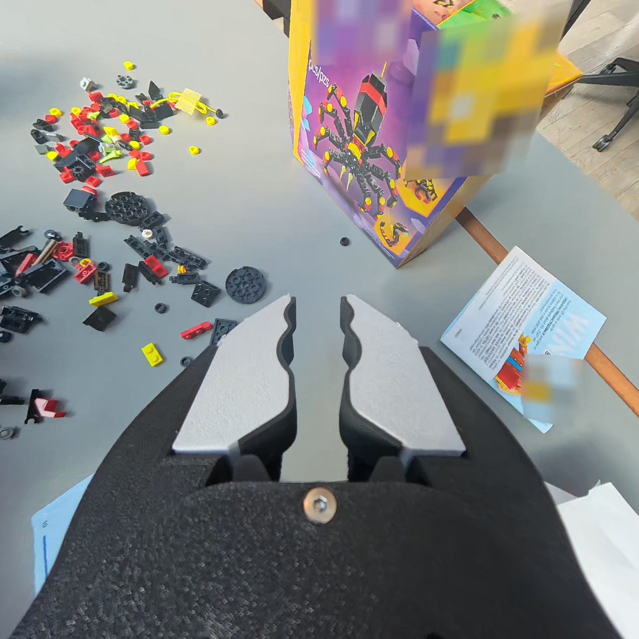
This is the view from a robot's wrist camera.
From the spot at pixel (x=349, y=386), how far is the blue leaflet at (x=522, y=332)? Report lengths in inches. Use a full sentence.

In the real scene, the spot at pixel (x=349, y=386) and the blue leaflet at (x=522, y=332) are separated by 8.9 in, point to point.

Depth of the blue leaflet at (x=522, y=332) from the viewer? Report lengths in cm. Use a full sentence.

From the lens, the blue leaflet at (x=522, y=332) is about 23.1 cm away.

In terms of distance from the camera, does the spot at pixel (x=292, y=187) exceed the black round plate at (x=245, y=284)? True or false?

True.

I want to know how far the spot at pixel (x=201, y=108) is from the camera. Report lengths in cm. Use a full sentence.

The depth of the spot at pixel (x=201, y=108) is 27.4 cm.

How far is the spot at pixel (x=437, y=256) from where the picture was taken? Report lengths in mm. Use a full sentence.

From where the picture was taken, the spot at pixel (x=437, y=256) is about 251 mm away.

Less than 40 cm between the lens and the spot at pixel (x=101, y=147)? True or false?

True.

